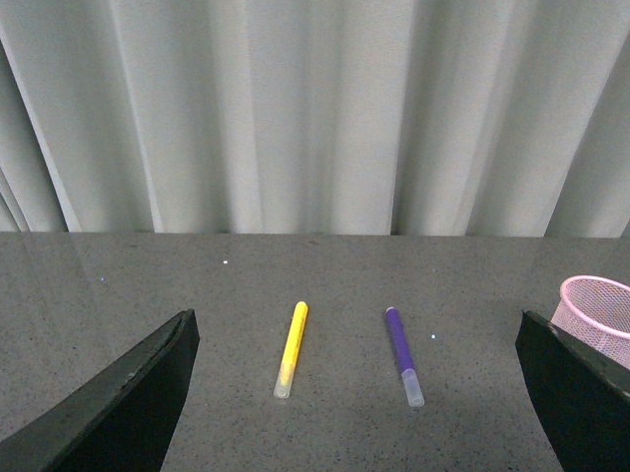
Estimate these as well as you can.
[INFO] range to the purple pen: 445 mm
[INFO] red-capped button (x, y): red-capped button not visible
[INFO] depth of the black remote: can't see any black remote
